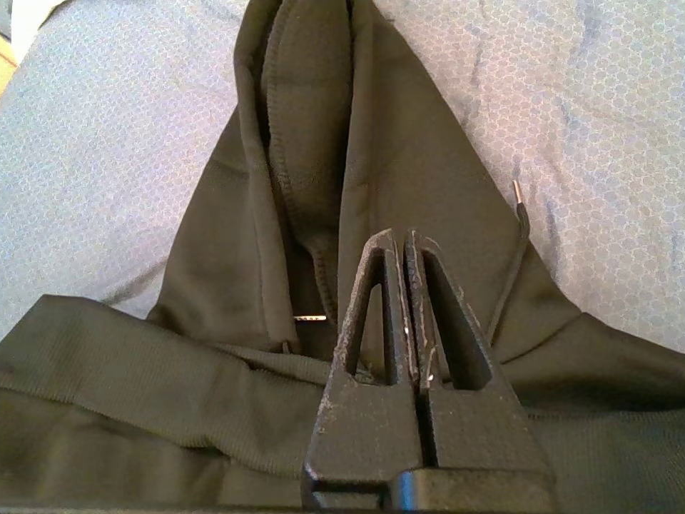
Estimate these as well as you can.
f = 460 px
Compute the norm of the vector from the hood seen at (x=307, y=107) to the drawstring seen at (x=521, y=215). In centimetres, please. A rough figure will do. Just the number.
14

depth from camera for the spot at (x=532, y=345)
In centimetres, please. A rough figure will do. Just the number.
23

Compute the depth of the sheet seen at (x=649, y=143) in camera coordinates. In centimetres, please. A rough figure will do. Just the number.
27

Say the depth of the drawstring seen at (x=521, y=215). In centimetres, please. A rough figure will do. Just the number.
27

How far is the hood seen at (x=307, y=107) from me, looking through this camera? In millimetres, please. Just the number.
273

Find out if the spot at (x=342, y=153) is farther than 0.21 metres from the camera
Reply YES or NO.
YES

